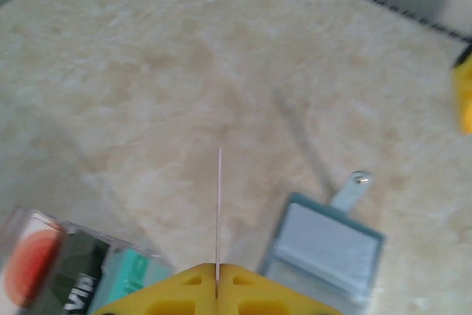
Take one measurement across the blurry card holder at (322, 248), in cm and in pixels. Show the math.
Real size ≈ 10.7 cm
Edges: (281, 215), (380, 258)
Apparent size = √((380 - 281)² + (258 - 215)²) = 108 px
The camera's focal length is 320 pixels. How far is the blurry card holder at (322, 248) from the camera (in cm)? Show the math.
Distance from the camera = focal length × real size / apparent size = 320 × 10.7 / 108 = 31.7 cm
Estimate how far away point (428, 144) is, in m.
0.413
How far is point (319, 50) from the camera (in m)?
0.472
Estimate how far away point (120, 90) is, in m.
0.385
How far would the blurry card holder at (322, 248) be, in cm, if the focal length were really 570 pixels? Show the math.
Distance from the camera = focal length × real size / apparent size = 570 × 10.7 / 108 = 56.5 cm
